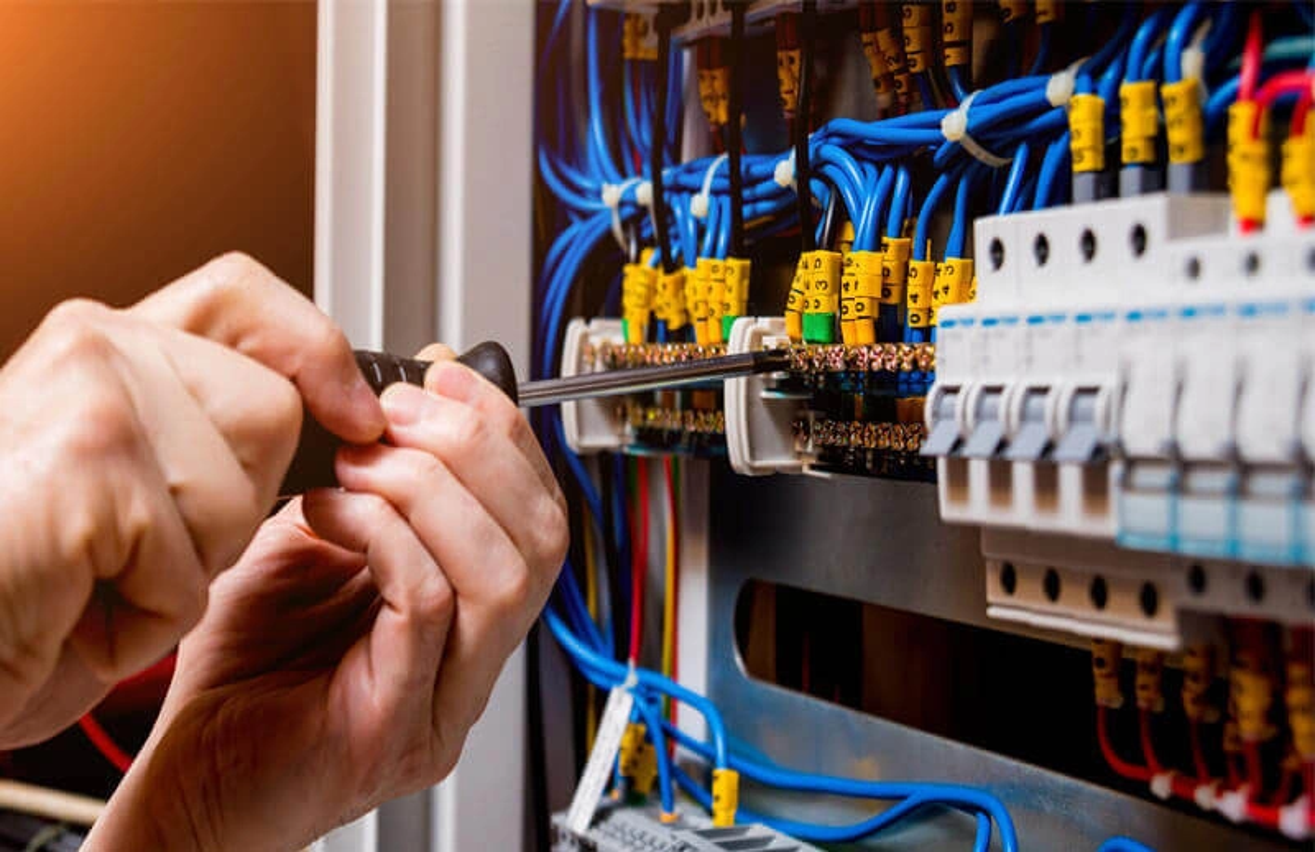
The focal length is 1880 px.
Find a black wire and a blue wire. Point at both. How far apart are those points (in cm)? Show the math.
Black wire: at (661, 140), depth ≈ 73.3 cm
Blue wire: at (645, 680), depth ≈ 75.4 cm
Gap in the image plane ≈ 21.3 cm
Depth gap = 75.4 − 73.3 = 2.1 cm
Straight-line distance = √(gap in the image plane² + depth gap²) = √(21.3² + 2.1²) = 21.4 cm
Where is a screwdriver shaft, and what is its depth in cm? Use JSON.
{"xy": [650, 379], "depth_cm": 63.6}
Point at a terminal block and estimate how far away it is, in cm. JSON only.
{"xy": [829, 408], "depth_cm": 66.3}
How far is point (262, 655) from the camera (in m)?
0.655
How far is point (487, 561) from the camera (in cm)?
57.7
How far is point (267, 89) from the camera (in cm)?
88.5
